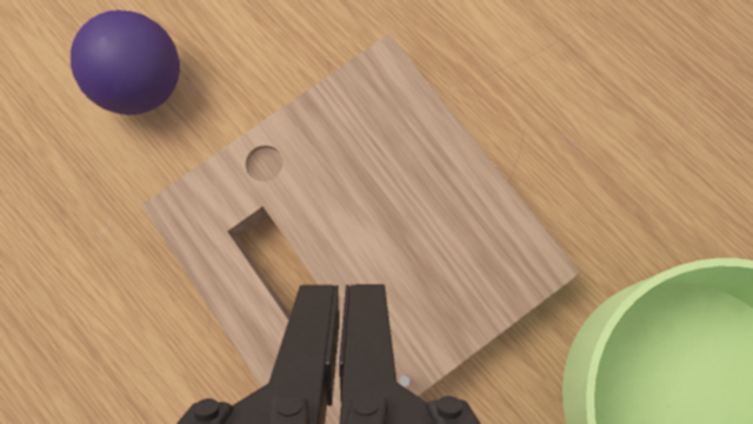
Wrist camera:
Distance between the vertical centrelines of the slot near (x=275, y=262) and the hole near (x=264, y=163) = 54 millimeters
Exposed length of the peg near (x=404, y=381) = 27 millimeters
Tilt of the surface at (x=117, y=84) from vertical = 41 deg
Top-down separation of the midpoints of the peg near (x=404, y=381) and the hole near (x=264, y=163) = 134 millimeters
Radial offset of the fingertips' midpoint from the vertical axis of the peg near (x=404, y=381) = 31 millimeters
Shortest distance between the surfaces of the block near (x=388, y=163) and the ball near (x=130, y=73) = 43 millimeters
